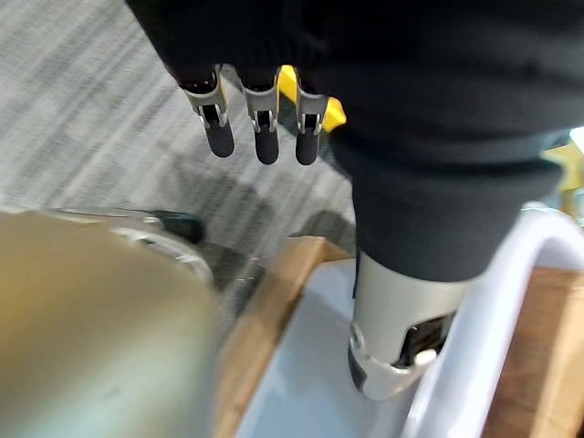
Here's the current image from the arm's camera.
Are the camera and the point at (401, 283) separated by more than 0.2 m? nope
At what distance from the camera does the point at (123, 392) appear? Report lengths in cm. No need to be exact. around 13 cm
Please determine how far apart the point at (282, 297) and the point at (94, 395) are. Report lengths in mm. around 439 mm
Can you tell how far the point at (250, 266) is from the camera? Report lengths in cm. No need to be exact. around 56 cm
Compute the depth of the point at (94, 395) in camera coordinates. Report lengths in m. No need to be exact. around 0.13 m
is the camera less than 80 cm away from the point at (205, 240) yep
